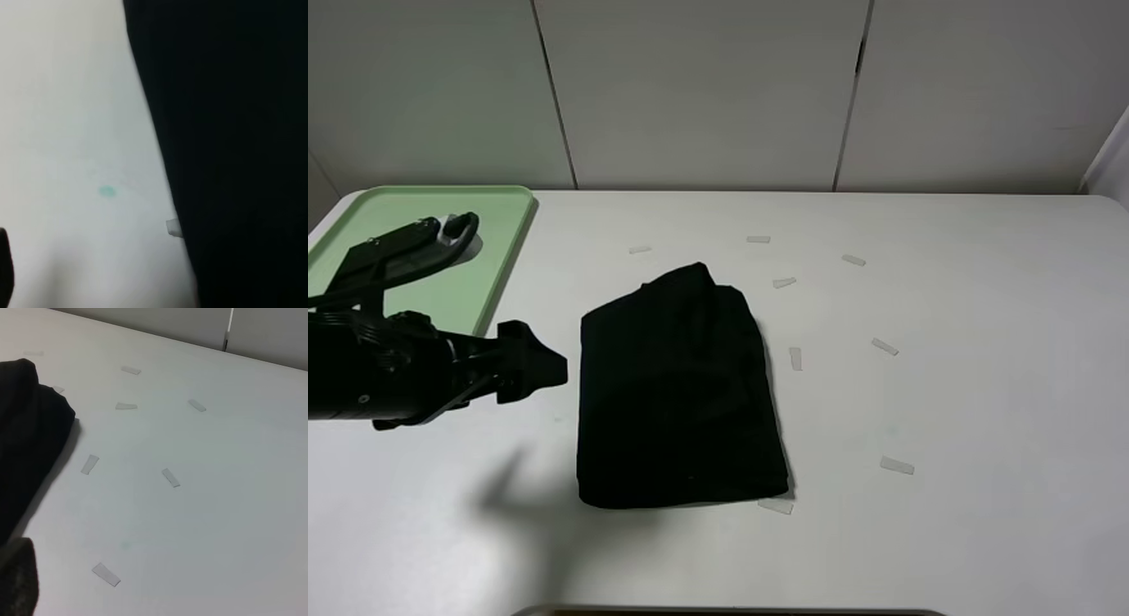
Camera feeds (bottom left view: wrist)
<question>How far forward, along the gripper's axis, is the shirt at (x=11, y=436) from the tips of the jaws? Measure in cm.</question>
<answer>29.4 centimeters</answer>
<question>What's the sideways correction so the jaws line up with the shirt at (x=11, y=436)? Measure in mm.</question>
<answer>left 172 millimeters</answer>
